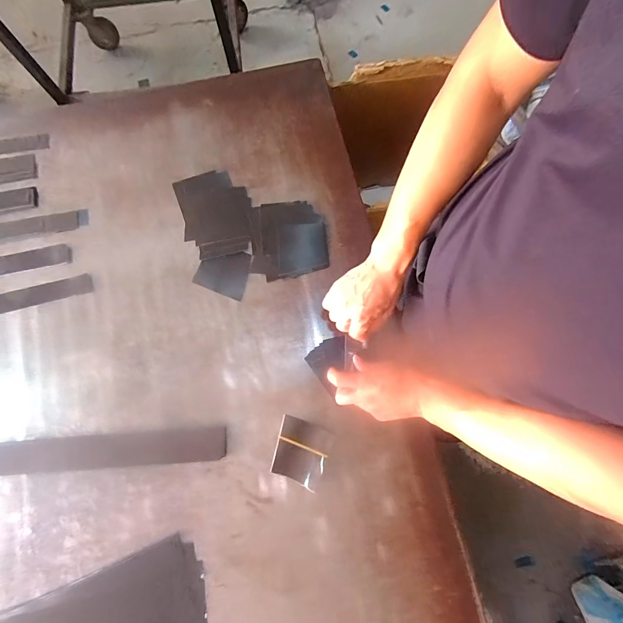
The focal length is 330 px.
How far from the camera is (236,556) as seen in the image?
0.507 m

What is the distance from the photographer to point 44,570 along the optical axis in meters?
0.503

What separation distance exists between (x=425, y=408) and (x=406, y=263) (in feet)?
0.685

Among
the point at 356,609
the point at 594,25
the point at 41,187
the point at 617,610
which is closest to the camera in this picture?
the point at 594,25

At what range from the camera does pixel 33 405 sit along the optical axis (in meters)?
0.557

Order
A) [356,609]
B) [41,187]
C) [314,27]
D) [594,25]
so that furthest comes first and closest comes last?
[314,27] → [41,187] → [356,609] → [594,25]

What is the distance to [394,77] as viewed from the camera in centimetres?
91.3

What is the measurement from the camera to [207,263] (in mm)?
607

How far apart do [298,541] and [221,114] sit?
800mm

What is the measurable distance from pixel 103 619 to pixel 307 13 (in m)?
2.375

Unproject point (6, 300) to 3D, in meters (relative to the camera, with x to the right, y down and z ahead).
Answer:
(-0.557, -0.021, 0.597)

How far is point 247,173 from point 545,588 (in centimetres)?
172.2

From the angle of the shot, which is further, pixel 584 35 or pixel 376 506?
pixel 376 506

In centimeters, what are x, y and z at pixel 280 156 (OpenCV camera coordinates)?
(-6.1, -30.8, 64.9)

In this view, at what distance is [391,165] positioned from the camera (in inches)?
53.43

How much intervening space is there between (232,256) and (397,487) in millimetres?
489

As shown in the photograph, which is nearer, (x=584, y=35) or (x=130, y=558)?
(x=584, y=35)

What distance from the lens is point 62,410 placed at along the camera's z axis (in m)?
0.556

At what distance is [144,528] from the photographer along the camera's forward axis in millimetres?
515

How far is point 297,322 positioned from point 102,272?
1.243ft

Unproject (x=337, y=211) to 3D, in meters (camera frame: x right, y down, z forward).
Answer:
(0.049, -0.193, 0.630)

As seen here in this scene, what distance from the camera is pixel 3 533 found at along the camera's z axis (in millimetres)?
519

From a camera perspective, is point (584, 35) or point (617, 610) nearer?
point (584, 35)
